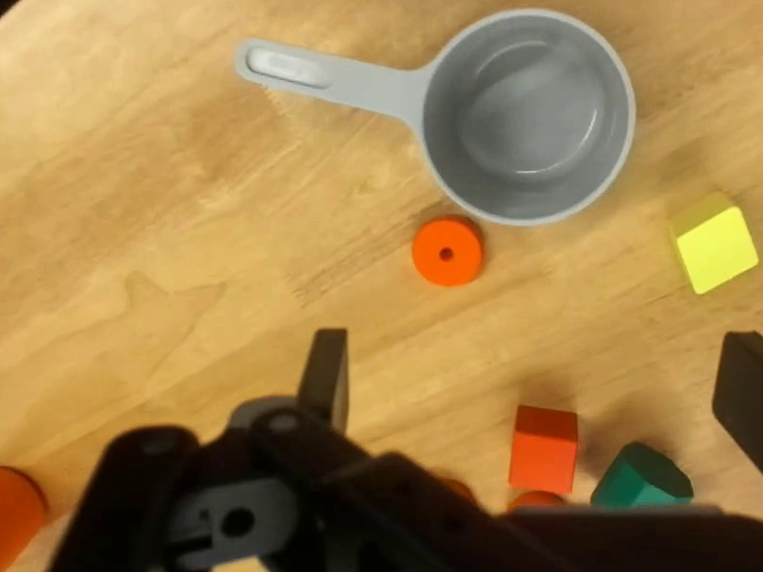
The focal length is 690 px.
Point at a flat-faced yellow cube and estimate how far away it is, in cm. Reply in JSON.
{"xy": [717, 248], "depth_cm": 29.9}
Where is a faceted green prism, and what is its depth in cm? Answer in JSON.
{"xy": [638, 480], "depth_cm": 33.9}
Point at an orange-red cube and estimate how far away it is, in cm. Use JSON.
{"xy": [543, 450], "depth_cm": 35.2}
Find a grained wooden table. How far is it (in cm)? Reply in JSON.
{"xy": [79, 224], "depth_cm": 40.8}
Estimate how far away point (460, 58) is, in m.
0.293
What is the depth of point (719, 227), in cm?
29.6
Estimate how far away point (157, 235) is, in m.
0.398
